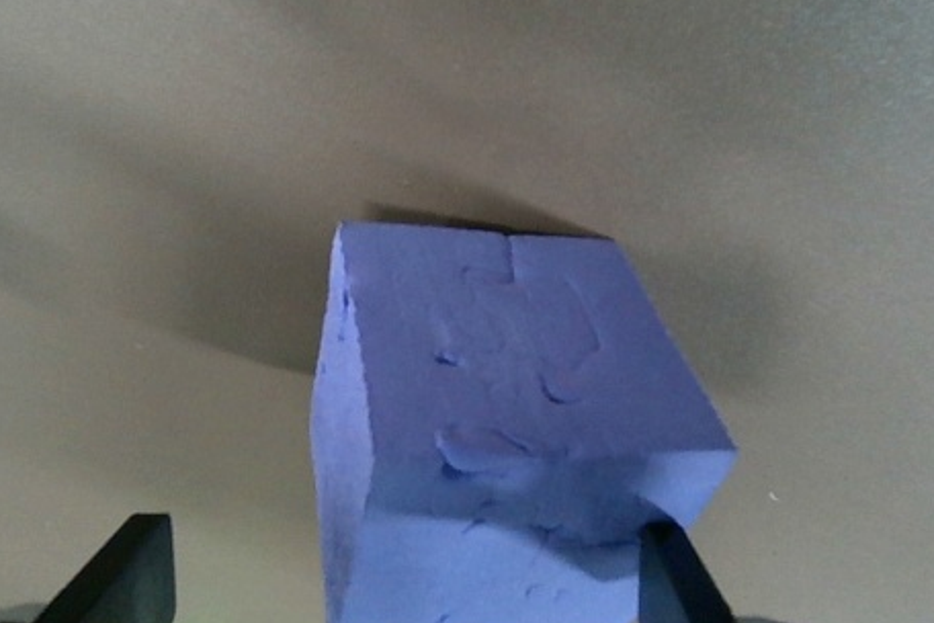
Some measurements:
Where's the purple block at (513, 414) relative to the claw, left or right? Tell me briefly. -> Right, that's it.
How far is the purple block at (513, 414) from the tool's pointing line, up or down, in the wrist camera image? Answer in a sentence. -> You need 40 millimetres up.
